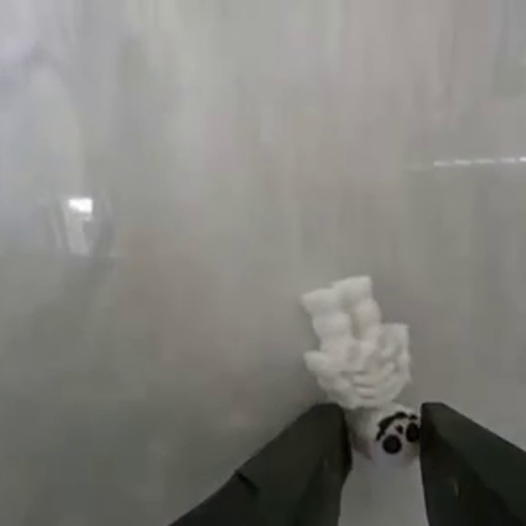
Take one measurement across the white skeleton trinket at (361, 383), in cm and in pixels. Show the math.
True size ≈ 3.6 cm
Opposite edges: (347, 278), (371, 457)
Apparent size = √((371 − 347)² + (457 − 278)²) = 181 px
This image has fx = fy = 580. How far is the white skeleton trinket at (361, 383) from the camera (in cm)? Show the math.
Distance = focal length × true size / apparent size = 580 × 3.6 / 181 = 11.5 cm
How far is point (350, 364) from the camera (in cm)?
11.7
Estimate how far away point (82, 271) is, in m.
0.10
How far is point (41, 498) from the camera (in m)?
0.10
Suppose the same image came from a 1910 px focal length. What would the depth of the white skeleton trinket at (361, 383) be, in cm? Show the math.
Distance = focal length × true size / apparent size = 1910 × 3.6 / 181 = 38.0 cm
